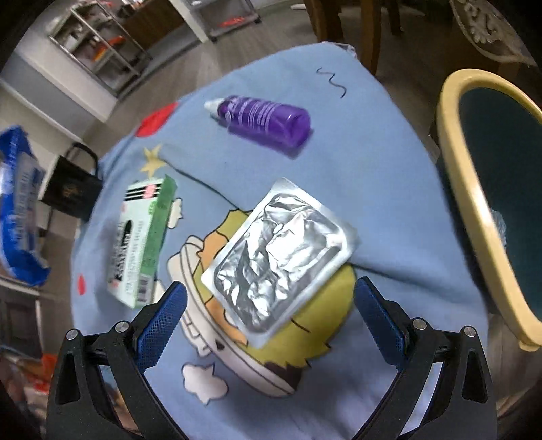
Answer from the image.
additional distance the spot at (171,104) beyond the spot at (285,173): 3.8 in
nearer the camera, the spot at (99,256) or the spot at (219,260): The spot at (219,260)
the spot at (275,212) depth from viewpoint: 5.3 in
